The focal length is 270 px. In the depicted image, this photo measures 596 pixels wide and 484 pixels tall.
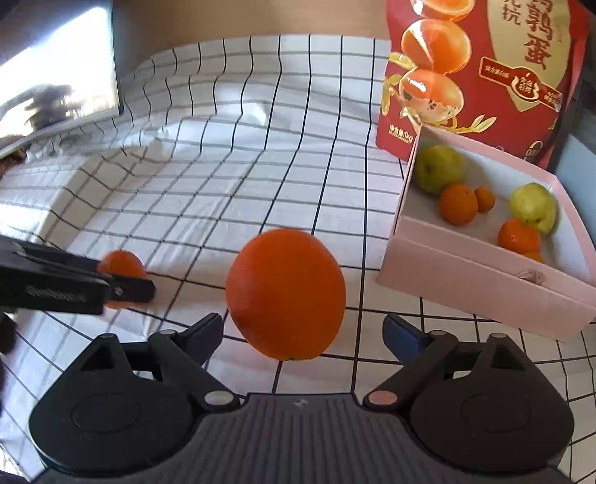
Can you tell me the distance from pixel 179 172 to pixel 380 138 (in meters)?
0.28

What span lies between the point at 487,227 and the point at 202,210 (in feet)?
0.99

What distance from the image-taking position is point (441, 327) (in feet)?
0.59

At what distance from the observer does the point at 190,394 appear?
5.6cm

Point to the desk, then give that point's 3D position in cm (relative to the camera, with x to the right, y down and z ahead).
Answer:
[298,149], at (-0.2, -14.0, 36.8)

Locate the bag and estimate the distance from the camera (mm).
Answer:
(484, 75), 211 mm

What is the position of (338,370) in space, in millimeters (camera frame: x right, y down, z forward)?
(24, 75, 162)

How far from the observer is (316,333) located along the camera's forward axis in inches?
4.93

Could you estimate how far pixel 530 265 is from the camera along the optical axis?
13.4 cm

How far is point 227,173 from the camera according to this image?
328 millimetres

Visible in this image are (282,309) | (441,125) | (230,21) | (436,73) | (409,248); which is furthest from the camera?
(230,21)

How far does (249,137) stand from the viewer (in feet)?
1.18

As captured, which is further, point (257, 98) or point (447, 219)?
point (257, 98)

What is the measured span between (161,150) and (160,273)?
0.25 m

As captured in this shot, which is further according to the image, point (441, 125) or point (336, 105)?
point (336, 105)

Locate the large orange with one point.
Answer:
(286, 294)

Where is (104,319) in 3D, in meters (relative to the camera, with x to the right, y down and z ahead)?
(-0.160, 0.057, 0.183)

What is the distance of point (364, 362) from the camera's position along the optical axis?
0.540 ft

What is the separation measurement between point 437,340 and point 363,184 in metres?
0.25

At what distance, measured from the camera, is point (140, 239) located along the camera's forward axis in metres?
0.25
